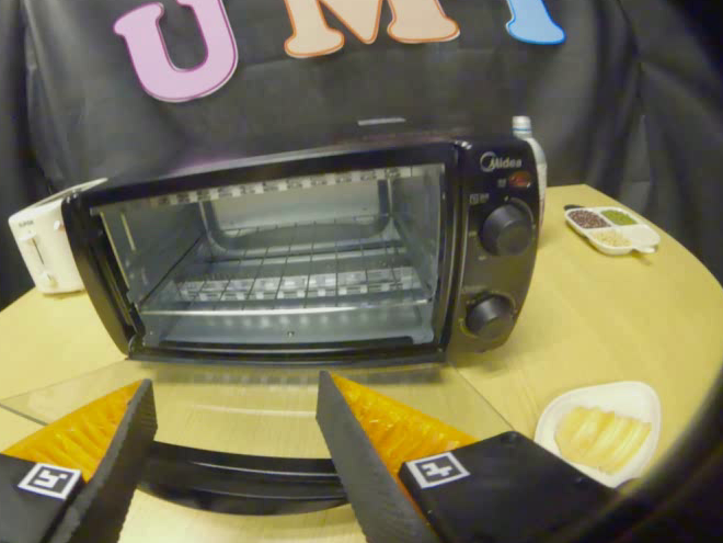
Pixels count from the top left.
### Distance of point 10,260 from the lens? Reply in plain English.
That's 0.524 meters.

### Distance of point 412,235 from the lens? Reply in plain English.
That's 0.348 meters.

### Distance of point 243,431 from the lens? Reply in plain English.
That's 0.240 meters.

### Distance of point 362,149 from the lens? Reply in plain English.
That's 0.202 meters.

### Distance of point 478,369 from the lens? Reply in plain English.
That's 0.299 meters.

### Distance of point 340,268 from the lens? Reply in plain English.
That's 0.402 meters.

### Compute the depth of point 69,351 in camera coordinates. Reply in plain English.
Looks like 0.304 meters.

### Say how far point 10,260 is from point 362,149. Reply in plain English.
Approximately 0.852 meters.

